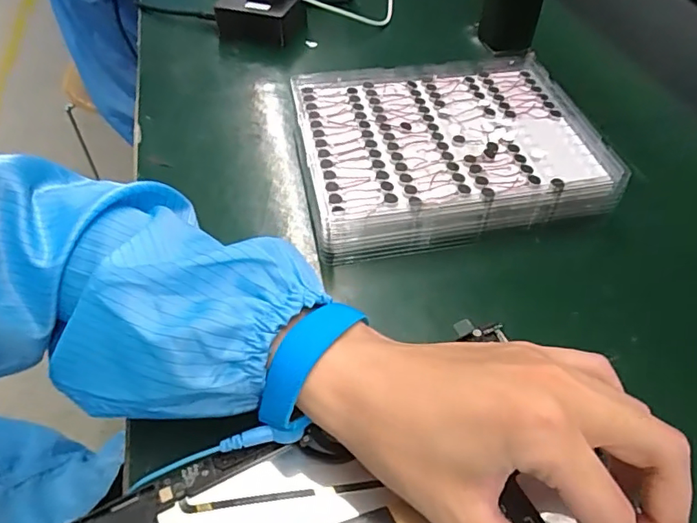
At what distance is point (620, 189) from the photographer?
13.70 inches

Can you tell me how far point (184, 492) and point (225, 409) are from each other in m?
0.039

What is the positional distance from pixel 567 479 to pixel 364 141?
0.269 metres

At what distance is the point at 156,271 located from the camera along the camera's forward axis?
0.757ft

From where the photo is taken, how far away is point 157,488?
0.235 metres

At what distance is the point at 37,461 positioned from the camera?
444mm

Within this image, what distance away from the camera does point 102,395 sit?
0.240 metres

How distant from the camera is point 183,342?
220 millimetres

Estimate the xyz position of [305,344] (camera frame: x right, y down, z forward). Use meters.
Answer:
(-0.019, 0.037, 0.229)

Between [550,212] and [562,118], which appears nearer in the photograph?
[550,212]

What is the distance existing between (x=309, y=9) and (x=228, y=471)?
1.603 feet

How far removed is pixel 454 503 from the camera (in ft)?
0.620

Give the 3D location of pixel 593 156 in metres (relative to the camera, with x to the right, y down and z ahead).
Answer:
(0.176, -0.075, 0.365)

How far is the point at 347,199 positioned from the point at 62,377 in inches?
7.35

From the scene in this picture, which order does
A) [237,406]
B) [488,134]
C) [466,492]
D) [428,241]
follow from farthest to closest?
[488,134]
[428,241]
[237,406]
[466,492]

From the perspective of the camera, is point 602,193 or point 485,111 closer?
point 602,193

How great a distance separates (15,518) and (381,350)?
314mm

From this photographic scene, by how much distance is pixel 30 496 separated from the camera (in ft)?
1.301

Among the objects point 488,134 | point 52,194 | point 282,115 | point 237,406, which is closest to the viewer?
point 237,406

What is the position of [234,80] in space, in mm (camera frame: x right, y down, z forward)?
(-111, -178, 513)

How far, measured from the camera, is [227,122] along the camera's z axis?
461 mm

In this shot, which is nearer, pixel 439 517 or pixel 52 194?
pixel 439 517

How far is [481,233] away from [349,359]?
0.553 ft
